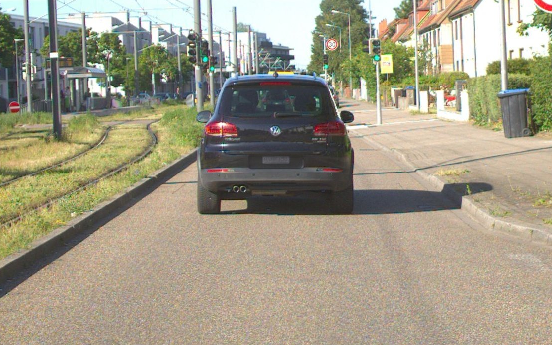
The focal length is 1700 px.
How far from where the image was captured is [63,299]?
12.5m

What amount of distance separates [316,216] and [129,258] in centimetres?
479

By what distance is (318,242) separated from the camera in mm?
16552

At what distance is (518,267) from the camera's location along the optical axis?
14015 millimetres

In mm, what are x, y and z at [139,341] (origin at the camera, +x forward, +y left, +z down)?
(10448, 829, 1021)

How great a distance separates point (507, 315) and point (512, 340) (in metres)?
1.14

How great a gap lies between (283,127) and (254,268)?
497 cm

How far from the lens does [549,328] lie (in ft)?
35.0

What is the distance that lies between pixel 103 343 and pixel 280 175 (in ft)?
28.8

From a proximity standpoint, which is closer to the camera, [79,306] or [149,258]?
[79,306]

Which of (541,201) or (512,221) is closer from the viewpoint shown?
(512,221)

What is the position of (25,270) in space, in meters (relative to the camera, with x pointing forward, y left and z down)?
(13.77, 2.01, 0.78)

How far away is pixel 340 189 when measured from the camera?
19.2 m

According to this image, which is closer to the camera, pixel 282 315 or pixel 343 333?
pixel 343 333

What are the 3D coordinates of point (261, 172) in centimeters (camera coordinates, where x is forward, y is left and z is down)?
(1904, 17, 0)

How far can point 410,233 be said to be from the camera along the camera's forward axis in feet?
57.1

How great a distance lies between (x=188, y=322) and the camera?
11.0 meters

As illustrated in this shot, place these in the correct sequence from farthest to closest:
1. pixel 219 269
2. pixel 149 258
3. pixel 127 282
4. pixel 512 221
1. pixel 512 221
2. pixel 149 258
3. pixel 219 269
4. pixel 127 282

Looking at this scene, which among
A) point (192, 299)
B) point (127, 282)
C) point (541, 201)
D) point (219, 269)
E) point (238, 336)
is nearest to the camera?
point (238, 336)

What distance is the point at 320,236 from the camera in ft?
56.7

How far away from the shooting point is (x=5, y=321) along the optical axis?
11.3 m

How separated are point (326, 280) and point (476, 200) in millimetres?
7612

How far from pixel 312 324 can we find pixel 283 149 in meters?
8.06
